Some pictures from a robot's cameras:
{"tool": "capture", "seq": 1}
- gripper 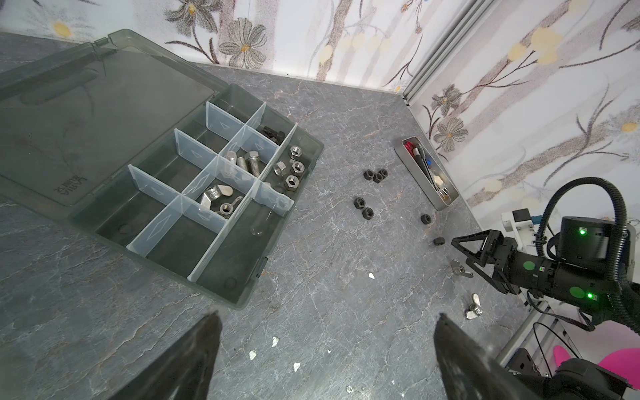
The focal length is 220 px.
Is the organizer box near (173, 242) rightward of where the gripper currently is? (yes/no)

no

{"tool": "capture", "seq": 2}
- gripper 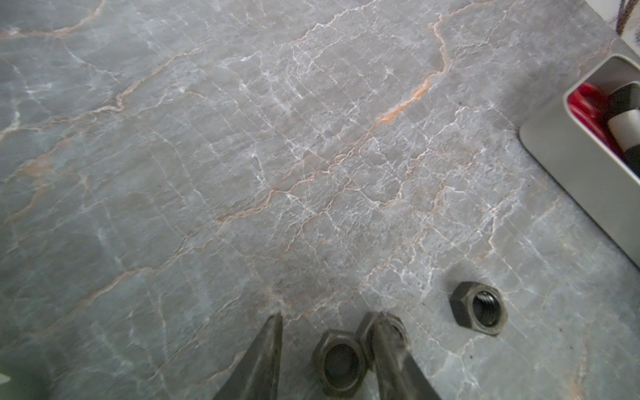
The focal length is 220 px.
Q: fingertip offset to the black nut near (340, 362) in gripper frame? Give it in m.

0.007 m to the right / 0.019 m down / 0.003 m back

